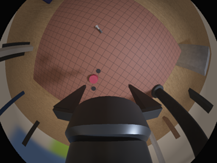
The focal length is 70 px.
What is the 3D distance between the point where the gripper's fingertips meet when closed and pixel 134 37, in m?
0.277

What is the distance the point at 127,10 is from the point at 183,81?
196.8 cm

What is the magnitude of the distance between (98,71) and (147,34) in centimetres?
30.7

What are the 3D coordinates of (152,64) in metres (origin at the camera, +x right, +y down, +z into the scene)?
(0.231, -0.087, 0.319)

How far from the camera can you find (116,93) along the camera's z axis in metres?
0.373

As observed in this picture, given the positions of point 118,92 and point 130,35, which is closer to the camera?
point 130,35

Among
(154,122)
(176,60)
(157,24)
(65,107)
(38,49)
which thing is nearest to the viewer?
(65,107)

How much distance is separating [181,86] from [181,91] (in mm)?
162

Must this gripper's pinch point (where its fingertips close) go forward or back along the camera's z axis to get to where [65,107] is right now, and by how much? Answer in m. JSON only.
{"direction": "back", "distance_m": 0.072}

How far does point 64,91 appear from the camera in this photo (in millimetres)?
362

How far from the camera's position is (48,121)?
146.5 cm

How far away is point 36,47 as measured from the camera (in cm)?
73.9

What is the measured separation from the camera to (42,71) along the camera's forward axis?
311 mm

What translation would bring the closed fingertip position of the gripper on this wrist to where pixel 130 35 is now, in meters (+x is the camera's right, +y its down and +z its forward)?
(0.101, -0.216, 0.128)

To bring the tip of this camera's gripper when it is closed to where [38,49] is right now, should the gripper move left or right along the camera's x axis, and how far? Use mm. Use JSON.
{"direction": "left", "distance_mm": 430}

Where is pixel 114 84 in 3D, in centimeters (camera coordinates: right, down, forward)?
(3.2, 1.6, 35.3)

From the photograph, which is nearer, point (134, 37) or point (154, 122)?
point (134, 37)

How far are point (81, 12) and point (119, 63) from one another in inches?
12.69

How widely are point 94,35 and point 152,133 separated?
9.197 ft

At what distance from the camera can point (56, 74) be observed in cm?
32.3

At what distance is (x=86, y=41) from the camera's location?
275 millimetres

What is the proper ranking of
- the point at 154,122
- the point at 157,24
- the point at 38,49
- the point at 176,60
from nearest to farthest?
1. the point at 157,24
2. the point at 38,49
3. the point at 176,60
4. the point at 154,122

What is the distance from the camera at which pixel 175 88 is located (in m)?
1.131

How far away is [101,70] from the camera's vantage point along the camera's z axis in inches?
12.82

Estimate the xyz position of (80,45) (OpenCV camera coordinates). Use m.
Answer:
(-0.127, -0.164, 0.279)

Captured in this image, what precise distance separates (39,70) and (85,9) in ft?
1.465
